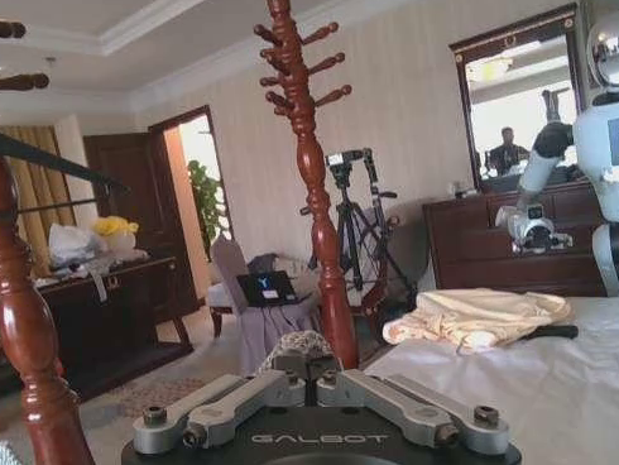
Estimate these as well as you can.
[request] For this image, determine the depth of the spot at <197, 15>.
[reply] 360.4 cm.
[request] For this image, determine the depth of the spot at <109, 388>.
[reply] 321.5 cm.
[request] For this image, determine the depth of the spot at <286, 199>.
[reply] 448.3 cm.
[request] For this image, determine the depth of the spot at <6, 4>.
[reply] 311.4 cm.
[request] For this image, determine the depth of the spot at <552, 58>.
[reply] 314.9 cm.
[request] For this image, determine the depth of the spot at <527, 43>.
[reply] 320.4 cm.
